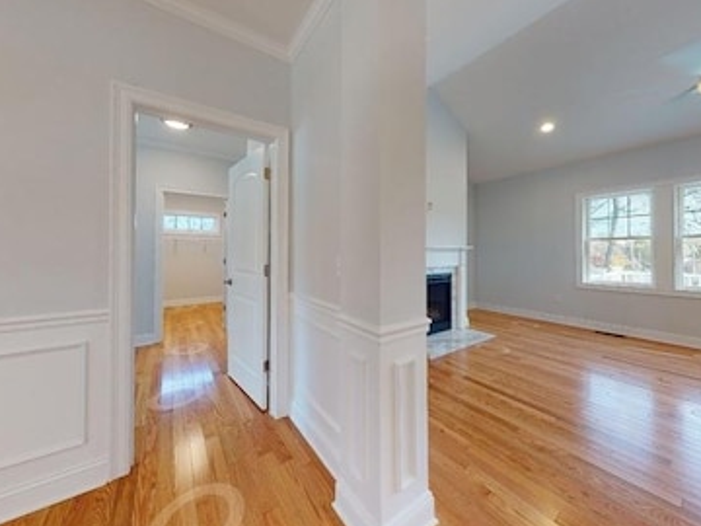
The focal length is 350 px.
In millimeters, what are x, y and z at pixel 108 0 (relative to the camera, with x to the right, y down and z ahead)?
(-1228, -1331, 1714)

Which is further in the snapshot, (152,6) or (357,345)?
(152,6)

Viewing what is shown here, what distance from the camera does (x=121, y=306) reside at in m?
1.80

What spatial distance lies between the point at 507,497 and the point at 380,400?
925 millimetres

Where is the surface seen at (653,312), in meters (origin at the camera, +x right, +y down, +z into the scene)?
(3.97, 0.63, 4.70)

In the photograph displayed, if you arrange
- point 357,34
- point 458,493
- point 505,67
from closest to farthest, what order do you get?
point 357,34 → point 458,493 → point 505,67

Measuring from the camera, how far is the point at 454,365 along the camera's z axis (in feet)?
11.9

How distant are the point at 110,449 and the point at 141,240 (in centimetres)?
314

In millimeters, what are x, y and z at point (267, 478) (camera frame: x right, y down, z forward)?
(-426, 1094, 1848)

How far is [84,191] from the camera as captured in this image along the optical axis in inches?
65.8

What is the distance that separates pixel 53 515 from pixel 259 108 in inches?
91.9

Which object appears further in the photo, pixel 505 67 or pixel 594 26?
pixel 505 67

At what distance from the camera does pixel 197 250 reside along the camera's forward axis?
6982 millimetres

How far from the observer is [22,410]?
158 centimetres

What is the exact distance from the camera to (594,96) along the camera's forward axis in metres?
3.94

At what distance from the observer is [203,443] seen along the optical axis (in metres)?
2.16

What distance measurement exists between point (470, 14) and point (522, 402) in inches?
124

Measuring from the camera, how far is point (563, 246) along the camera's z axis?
563cm

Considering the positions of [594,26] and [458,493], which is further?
[594,26]

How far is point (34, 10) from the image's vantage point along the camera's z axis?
1536 millimetres

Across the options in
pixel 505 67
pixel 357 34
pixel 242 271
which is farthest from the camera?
pixel 505 67

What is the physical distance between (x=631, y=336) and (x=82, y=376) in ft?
19.6

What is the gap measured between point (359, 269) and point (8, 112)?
1.67 metres
